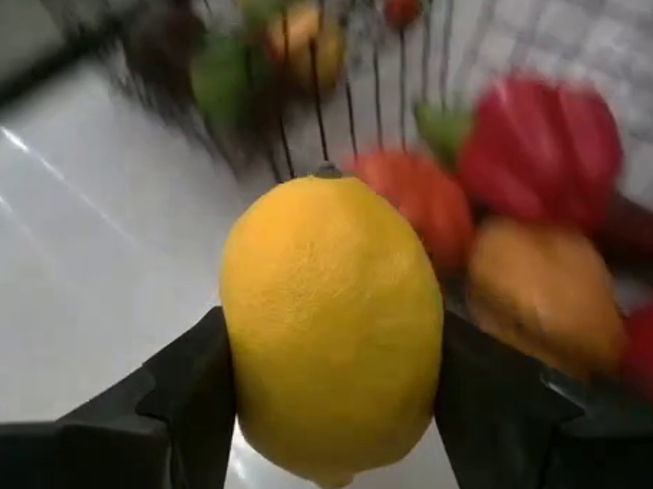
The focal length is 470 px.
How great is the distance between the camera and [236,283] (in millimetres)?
90

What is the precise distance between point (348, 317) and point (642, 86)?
1.261 ft

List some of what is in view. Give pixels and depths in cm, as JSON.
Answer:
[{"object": "lemon", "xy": [330, 329], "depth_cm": 8.2}]

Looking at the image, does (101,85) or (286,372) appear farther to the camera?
(101,85)

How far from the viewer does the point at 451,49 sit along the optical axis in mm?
380

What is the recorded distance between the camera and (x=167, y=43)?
318mm

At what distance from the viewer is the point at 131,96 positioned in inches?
13.92

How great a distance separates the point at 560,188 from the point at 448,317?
0.134 metres

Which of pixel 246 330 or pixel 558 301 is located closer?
pixel 246 330

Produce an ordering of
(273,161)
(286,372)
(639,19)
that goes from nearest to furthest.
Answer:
(286,372)
(273,161)
(639,19)

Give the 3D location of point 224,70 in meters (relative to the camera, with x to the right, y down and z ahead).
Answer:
(-0.066, -0.111, 0.294)

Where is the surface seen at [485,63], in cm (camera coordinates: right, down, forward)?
(12.3, -14.1, 37.4)

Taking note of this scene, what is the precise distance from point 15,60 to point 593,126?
0.428 metres

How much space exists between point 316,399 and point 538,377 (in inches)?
1.43

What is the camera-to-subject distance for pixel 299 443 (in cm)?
8.6

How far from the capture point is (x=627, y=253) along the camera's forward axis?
0.261 metres

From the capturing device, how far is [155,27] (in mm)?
317

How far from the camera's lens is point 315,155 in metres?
0.328
